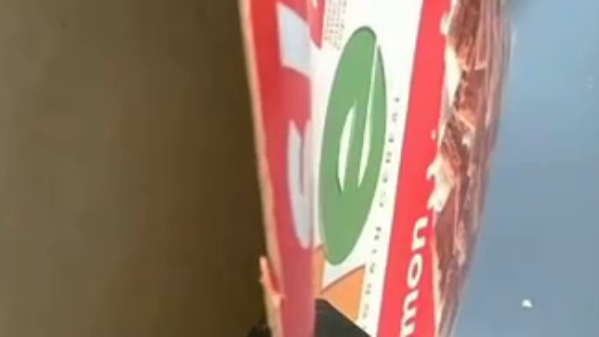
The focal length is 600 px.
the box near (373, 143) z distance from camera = 9.6 centimetres.
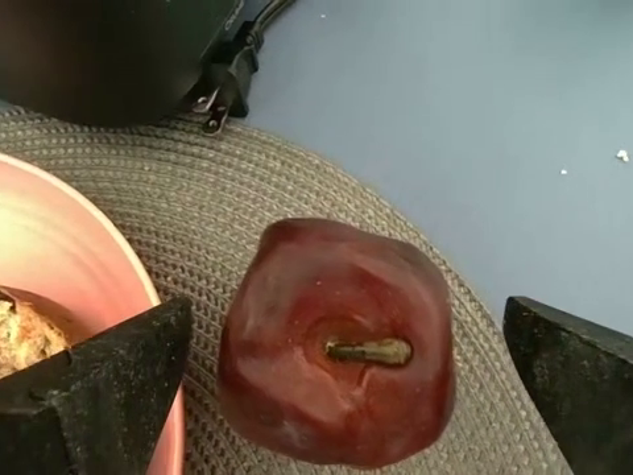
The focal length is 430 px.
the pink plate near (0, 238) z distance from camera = 15.6 centimetres.
